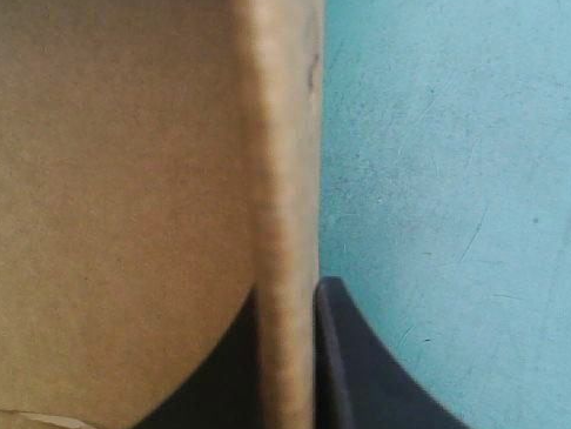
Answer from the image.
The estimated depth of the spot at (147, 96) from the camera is 0.166 meters.
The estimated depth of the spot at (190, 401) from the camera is 0.079 meters.
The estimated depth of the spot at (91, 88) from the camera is 0.166 meters.
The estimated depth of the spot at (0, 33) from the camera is 0.164 meters.
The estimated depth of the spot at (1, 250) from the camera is 0.185 meters.
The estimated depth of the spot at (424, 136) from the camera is 0.414 meters.
